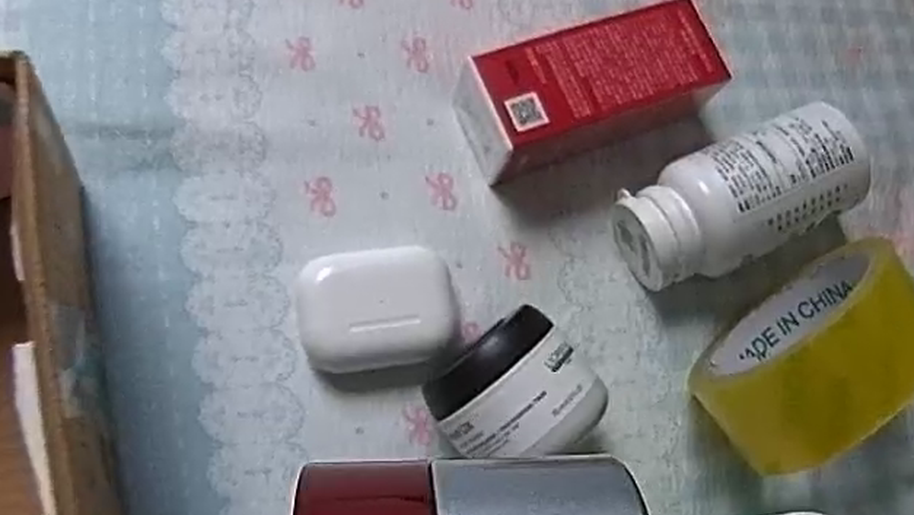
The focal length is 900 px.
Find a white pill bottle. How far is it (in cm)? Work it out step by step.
Pixel: (742, 193)
Opposite edges: (715, 143), (769, 254)
Span in pixels = √((769 - 715)² + (254 - 143)²) = 123 px
True span ≈ 4.9 cm
Depth = focal length × true span / span in pixels = 900 × 4.9 / 123 = 35.9 cm
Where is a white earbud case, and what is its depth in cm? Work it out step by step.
Pixel: (372, 307)
Opposite edges: (294, 320), (458, 302)
Span in pixels = √((458 - 294)² + (320 - 302)²) = 165 px
True span ≈ 6.0 cm
Depth = focal length × true span / span in pixels = 900 × 6.0 / 165 = 32.7 cm
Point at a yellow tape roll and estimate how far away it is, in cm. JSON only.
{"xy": [821, 375], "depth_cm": 28.6}
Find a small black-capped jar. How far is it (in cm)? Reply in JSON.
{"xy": [515, 387], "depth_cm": 29.4}
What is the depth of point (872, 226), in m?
0.389
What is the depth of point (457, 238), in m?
0.352
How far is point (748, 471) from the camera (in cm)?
36.0
